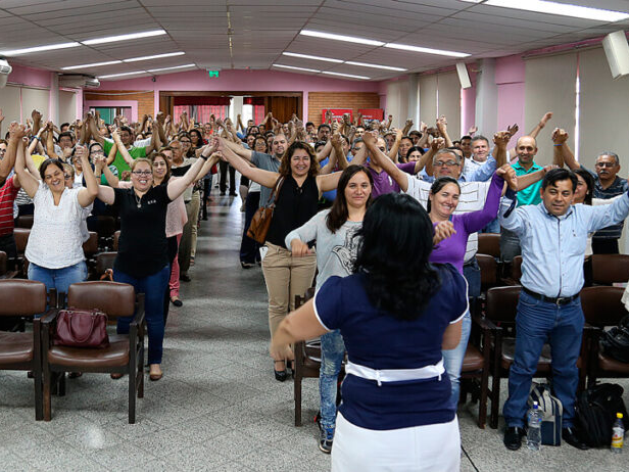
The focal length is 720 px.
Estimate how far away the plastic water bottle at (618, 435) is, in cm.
397.3
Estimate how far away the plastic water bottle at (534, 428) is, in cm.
401.2
